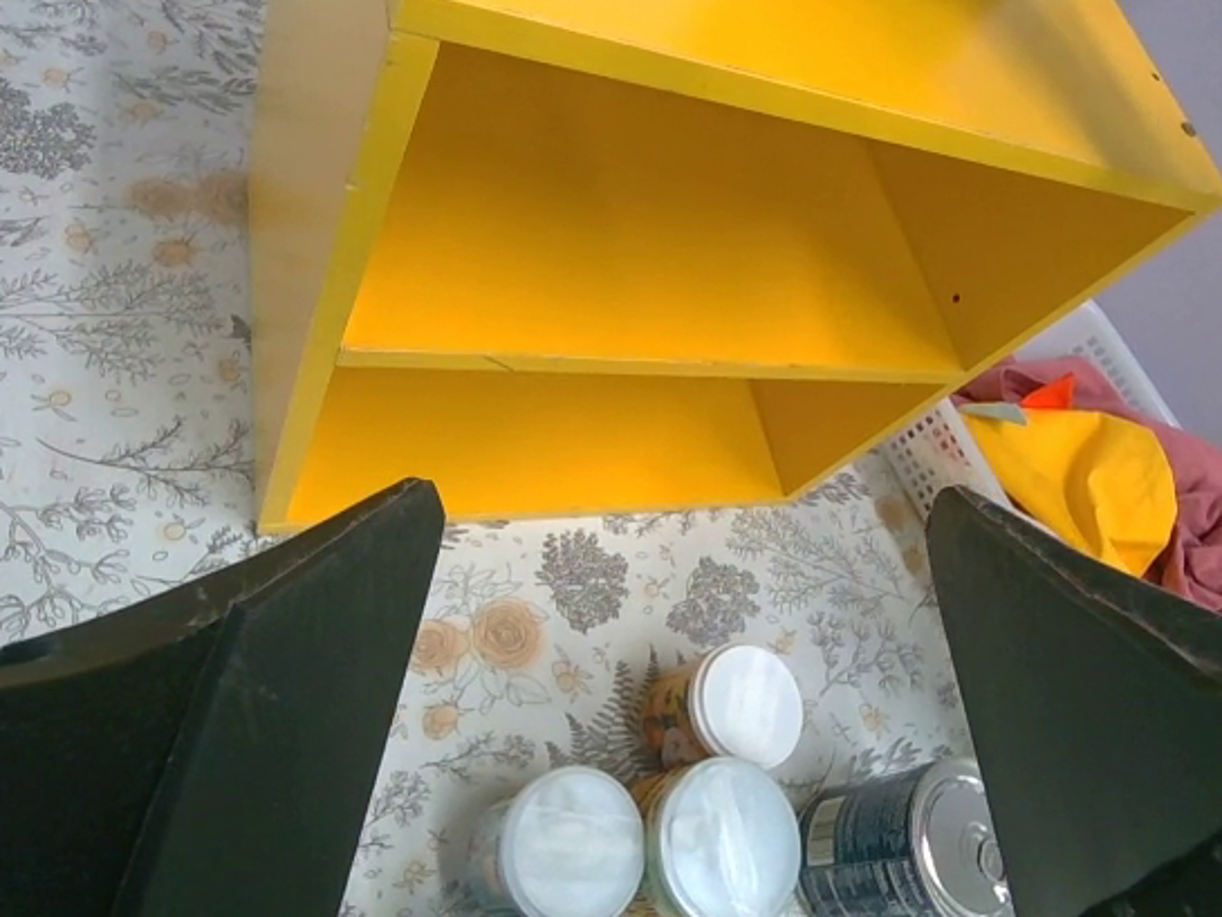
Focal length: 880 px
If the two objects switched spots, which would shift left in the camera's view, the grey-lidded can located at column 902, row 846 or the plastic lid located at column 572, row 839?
the grey-lidded can
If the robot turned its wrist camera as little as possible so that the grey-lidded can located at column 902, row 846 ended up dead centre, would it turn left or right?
right
